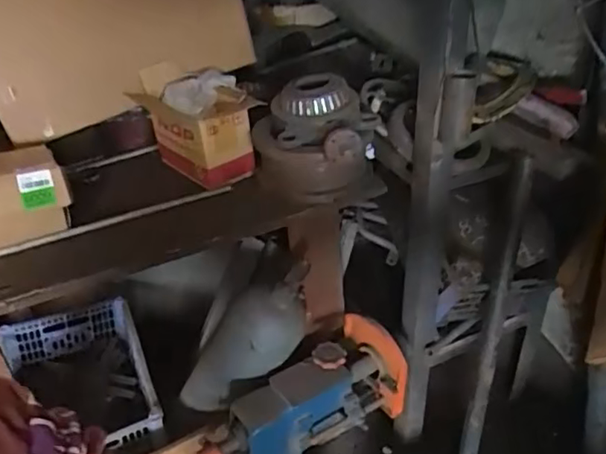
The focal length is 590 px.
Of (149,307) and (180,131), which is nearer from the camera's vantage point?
(180,131)

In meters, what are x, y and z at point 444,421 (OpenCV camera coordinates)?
(0.337, 0.463, 1.397)

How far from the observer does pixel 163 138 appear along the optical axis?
114.1 centimetres

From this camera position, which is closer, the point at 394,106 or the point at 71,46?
the point at 71,46

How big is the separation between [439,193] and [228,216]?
40.4 cm

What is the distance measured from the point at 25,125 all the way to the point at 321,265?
64.0 cm

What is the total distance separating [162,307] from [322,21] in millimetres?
955

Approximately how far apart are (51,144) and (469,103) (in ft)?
2.545

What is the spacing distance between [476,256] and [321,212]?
1.460ft

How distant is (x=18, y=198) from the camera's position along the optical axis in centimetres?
91.8

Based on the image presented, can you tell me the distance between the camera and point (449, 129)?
1.006 meters

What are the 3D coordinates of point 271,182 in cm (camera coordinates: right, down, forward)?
(-5.8, -8.1, 107.4)

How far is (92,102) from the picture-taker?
1197 mm

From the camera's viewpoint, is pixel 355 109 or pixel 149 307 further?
pixel 149 307

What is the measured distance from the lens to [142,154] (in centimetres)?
120.2

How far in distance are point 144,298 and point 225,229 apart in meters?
0.846

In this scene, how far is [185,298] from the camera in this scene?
5.505 feet

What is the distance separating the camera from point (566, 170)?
42.55 inches

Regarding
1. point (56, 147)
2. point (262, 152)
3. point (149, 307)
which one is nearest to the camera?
point (262, 152)

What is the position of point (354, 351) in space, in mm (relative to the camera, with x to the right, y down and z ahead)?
(111, 268, 1263)

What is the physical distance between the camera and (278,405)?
110.7cm

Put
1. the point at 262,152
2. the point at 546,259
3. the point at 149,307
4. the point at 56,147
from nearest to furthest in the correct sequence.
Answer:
the point at 262,152 < the point at 56,147 < the point at 546,259 < the point at 149,307

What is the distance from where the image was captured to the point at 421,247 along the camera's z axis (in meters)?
1.210
